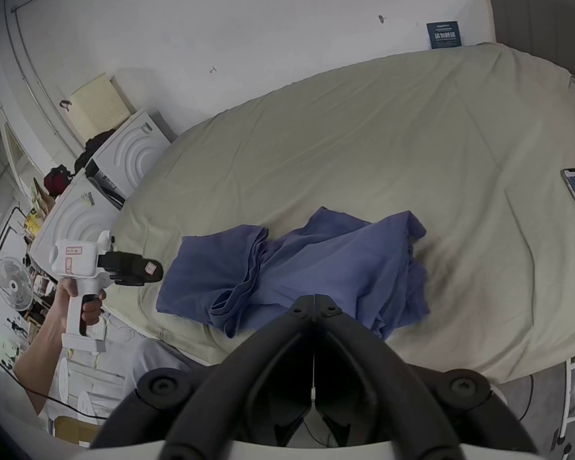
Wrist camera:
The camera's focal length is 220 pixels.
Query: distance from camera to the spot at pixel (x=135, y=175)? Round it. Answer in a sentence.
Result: The camera is separated from the spot at pixel (x=135, y=175) by 46 inches.
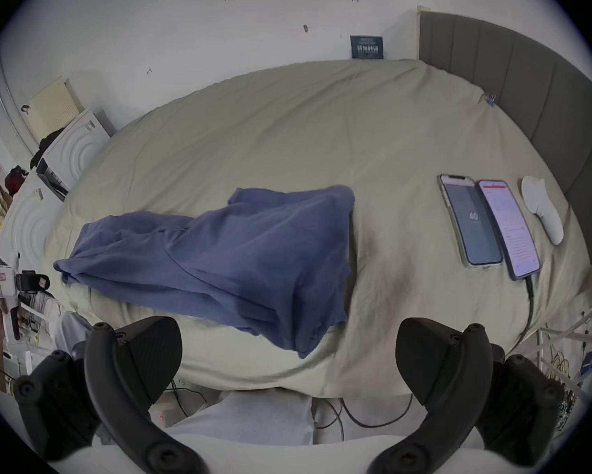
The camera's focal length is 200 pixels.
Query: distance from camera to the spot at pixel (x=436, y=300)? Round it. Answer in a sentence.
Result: The camera is separated from the spot at pixel (x=436, y=300) by 7 inches.
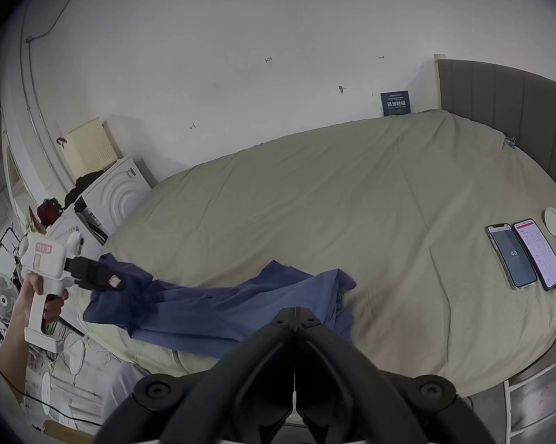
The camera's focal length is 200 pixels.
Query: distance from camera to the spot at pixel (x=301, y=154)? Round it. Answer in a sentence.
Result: The camera is separated from the spot at pixel (x=301, y=154) by 29 inches.
